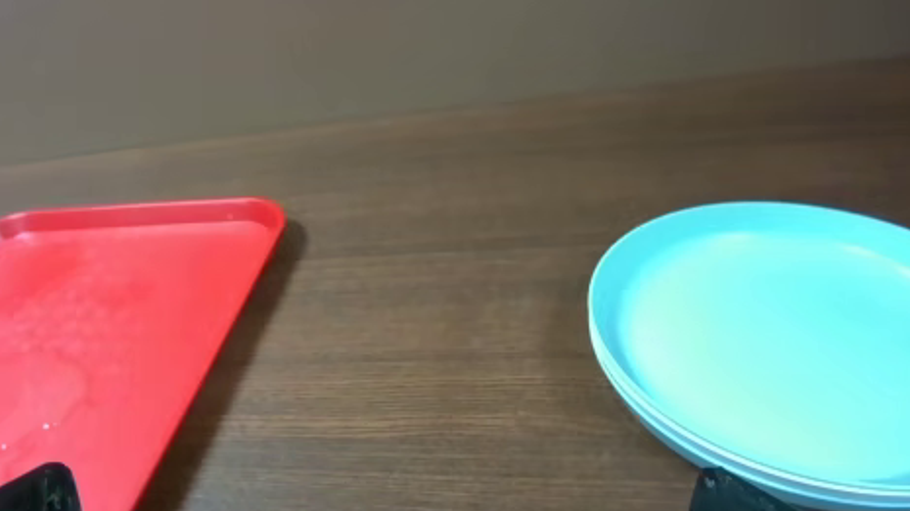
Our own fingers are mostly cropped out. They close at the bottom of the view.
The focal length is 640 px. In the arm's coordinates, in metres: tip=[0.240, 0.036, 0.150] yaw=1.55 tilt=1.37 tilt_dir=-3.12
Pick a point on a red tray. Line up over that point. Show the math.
Red tray: at (26, 363)
Where the gripper would land: below the image
Offset right in the image: about -0.259 m
Offset up in the image: about 0.227 m
Image right, in the arm's axes = (cos(yaw), sin(yaw)) = (cos(1.55), sin(1.55)) = (0.021, 1.000)
Image up, in the arm's axes = (-sin(yaw), cos(yaw)) = (-1.000, 0.021)
Move = offset right * image right + offset up * image up = -0.259 * (0.021, 1.000) + 0.227 * (-1.000, 0.021) = (-0.232, -0.254) m
Target = tip + move = (0.240, 0.036) + (-0.232, -0.254) = (0.008, -0.218) m
Length of the move = sqrt((-0.232)^2 + (-0.254)^2) = 0.344 m
Lined up before moving (within 0.02 m)? 0.344 >= 0.02, so no
